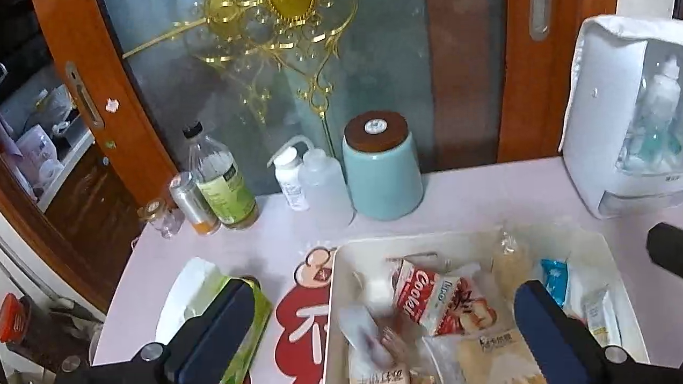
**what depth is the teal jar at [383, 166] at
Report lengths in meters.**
0.432 m

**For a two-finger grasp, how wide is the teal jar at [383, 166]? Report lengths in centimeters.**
10.2 cm

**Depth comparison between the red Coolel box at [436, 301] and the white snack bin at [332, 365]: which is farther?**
The red Coolel box

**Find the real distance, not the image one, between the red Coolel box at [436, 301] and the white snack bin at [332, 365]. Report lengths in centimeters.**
12.6 cm

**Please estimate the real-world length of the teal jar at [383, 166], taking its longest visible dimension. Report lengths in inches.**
6.5 in

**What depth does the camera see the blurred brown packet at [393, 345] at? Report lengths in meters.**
0.318 m

